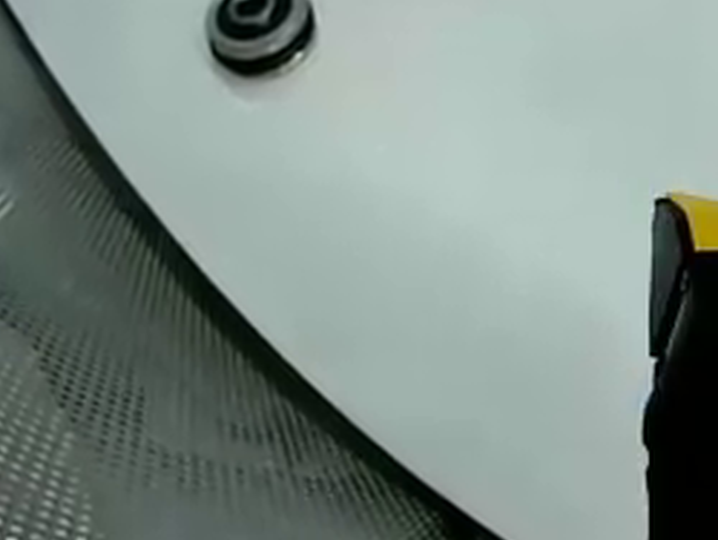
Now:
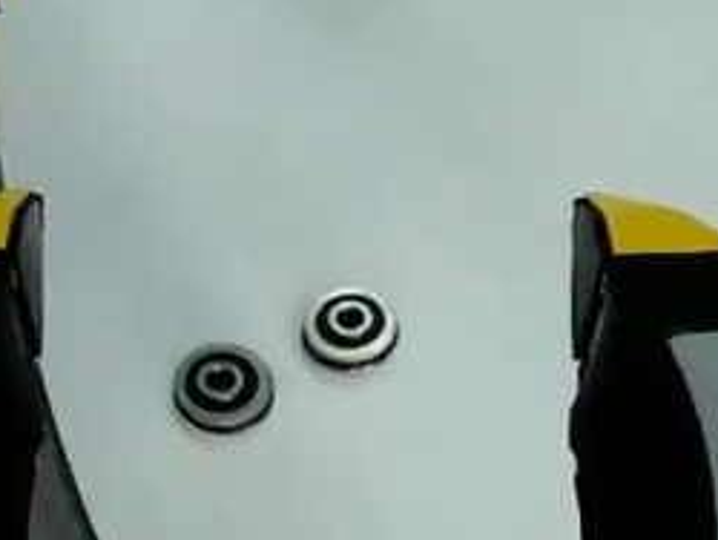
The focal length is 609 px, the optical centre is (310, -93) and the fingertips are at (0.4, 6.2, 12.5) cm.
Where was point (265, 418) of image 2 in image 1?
[305, 41]
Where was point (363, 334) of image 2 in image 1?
out of view
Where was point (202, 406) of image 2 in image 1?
[238, 38]
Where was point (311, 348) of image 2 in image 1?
out of view
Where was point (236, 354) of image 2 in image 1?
out of view
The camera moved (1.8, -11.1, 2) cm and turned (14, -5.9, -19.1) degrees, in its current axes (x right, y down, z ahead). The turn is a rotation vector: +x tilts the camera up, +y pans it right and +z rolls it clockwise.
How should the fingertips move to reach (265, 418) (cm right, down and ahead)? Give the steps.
Same point in image 1: (305, 41)
Lens distortion: too large to triangulate
Depth: about 19.1 cm
Right of the camera: about -1.9 cm
Down from the camera: about 21.8 cm
Offset = (right, down, depth) - fingertips = (-1.9, 21.8, 19.1) - (0.4, 6.2, 12.5) = (-2.3, 15.6, 6.6) cm
Between the fingers? no
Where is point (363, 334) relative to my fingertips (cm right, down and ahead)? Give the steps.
Same point in image 1: out of view, so can't triangulate
Depth: about 21.6 cm
Right of the camera: about 2.3 cm
Down from the camera: about 18.5 cm
Offset = (right, down, depth) - fingertips = (2.3, 18.5, 21.6) - (0.4, 6.2, 12.5) = (1.9, 12.3, 9.1) cm
Between the fingers? no
